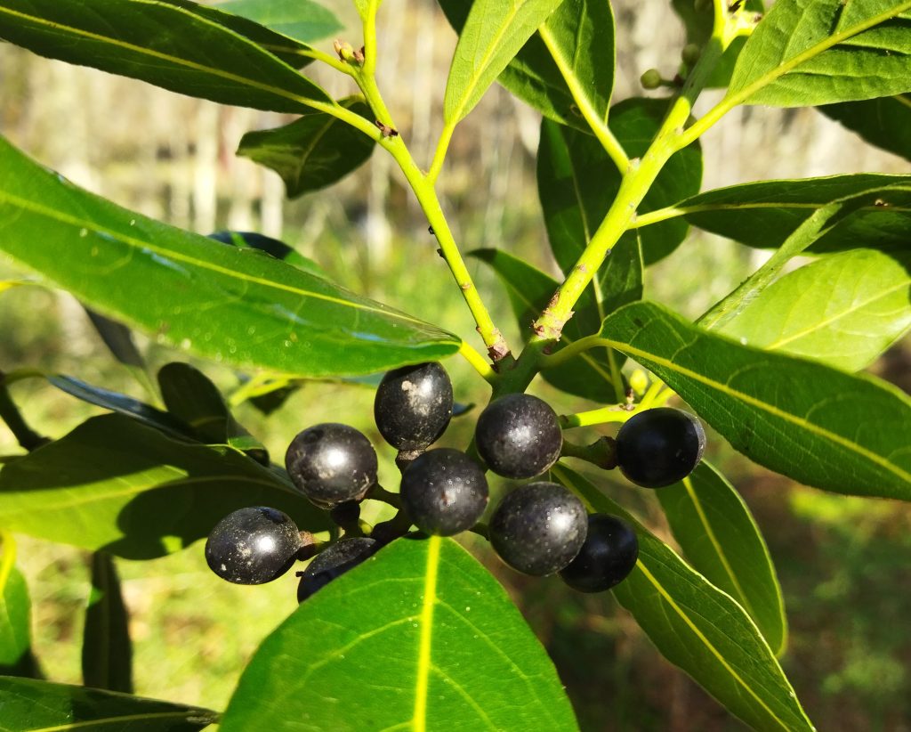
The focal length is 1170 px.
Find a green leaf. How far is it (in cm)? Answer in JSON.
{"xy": [726, 546], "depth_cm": 19.1}
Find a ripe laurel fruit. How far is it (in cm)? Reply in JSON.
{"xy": [538, 528], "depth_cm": 13.3}
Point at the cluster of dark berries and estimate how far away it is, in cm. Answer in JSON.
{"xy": [454, 487], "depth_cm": 13.1}
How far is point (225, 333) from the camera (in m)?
0.117
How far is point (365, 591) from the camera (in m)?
0.133
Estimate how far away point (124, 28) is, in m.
0.141
